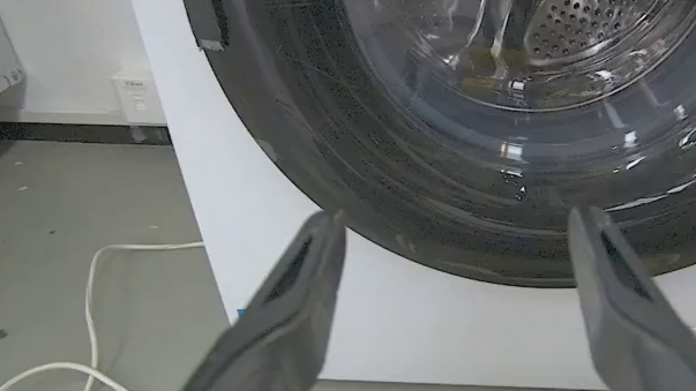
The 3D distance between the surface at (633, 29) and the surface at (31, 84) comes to 1.132 metres.
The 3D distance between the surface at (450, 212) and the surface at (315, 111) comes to 0.129 metres.
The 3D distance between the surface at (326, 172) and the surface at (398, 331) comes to 0.221 metres.
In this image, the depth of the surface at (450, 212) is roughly 0.446 metres.
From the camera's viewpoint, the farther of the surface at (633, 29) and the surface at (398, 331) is the surface at (398, 331).
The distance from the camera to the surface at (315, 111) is 0.426 metres.
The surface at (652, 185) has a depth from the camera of 0.393 metres.
